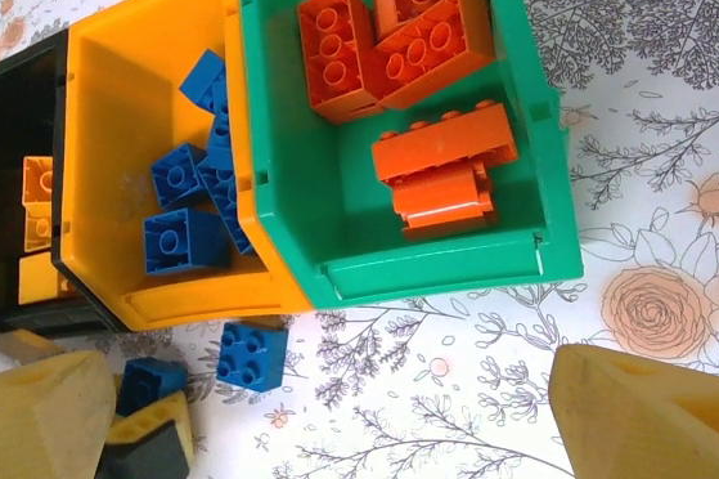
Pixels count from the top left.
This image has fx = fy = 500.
**Question:** How far is the loose blue brick from the end of the gripper fingers, in centimetres? Return JSON.
**Answer:** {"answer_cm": 18.6}

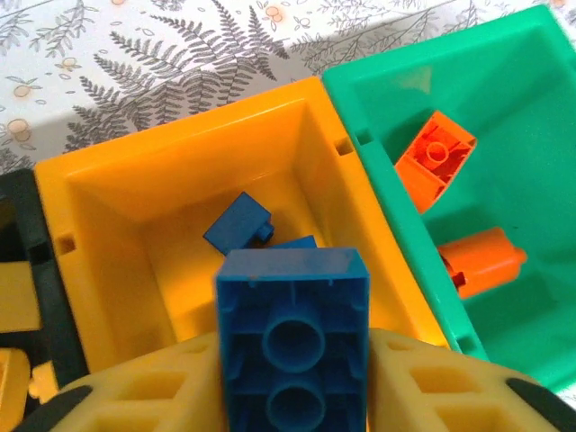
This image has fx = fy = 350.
**Question:** How far is the yellow-orange bin near (188,154) from the end of the gripper fingers, in centimetres? Return JSON.
**Answer:** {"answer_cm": 9.4}

